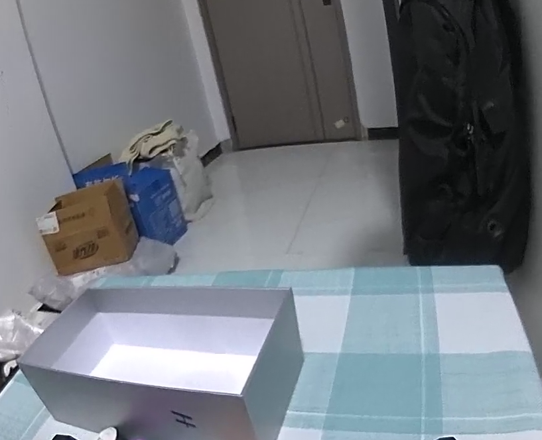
* **camera depth of the surface at x=188, y=304:** 0.29 meters
* **greater camera distance (the surface at x=145, y=15, the surface at x=146, y=164):** The surface at x=145, y=15
* **closer one (the surface at x=235, y=321, the surface at x=328, y=283):** The surface at x=235, y=321
* **the surface at x=313, y=110 depth:** 2.51 meters
* **the surface at x=231, y=153 ↔ the surface at x=188, y=304 distance:** 2.47 meters
